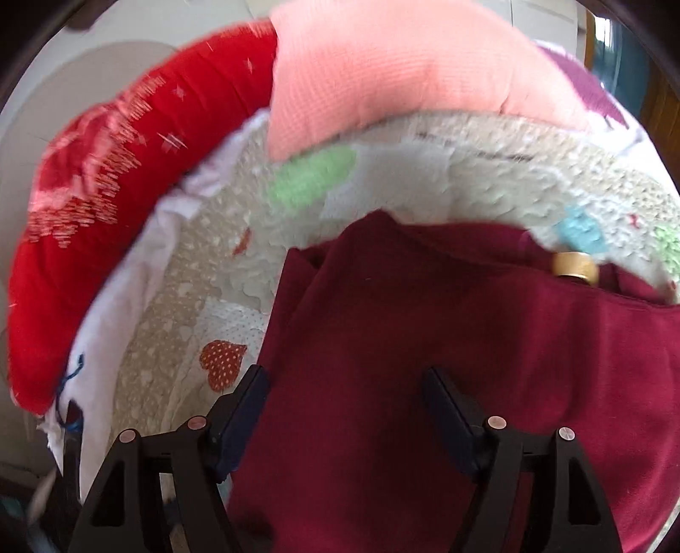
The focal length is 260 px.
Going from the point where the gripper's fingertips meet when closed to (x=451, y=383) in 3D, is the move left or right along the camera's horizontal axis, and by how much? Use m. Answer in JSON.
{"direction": "right", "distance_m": 0.041}

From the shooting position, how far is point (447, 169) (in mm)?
185

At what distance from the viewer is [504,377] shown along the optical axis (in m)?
0.103

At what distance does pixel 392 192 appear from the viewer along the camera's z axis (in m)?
0.190

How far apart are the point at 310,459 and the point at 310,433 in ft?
0.045

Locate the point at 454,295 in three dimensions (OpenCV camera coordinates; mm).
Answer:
(61, -3, 133)

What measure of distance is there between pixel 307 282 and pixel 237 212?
0.444 ft

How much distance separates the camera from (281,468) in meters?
0.115

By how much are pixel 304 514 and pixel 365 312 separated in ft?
0.375

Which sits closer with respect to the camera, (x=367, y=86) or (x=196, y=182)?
(x=367, y=86)

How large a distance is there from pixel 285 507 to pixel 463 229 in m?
0.194

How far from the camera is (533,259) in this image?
13.4cm

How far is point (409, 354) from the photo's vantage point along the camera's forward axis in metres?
0.125

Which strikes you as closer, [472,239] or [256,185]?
[472,239]

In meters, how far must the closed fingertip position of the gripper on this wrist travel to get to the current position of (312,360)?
0.018

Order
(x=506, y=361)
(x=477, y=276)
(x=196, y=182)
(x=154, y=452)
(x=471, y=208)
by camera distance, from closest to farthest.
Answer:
(x=154, y=452) → (x=506, y=361) → (x=477, y=276) → (x=471, y=208) → (x=196, y=182)

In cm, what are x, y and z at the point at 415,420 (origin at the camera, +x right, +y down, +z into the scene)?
(3.5, 5.6, 11.2)

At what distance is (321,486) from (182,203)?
34.8 cm

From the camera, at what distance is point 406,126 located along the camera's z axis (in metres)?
0.216

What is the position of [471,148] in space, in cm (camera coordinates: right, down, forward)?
(11.9, -14.0, 18.9)

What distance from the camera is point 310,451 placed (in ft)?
0.381

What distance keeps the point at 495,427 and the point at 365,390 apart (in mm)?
69

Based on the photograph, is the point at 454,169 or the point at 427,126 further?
the point at 427,126

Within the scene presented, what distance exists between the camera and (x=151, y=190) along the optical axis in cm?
27.4

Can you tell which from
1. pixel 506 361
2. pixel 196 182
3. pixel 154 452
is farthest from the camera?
pixel 196 182

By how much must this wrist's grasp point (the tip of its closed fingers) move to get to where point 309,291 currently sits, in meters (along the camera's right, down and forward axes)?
(-0.019, -0.042, 0.018)

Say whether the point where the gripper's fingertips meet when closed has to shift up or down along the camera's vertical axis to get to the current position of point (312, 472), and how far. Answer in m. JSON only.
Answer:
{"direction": "down", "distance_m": 0.049}
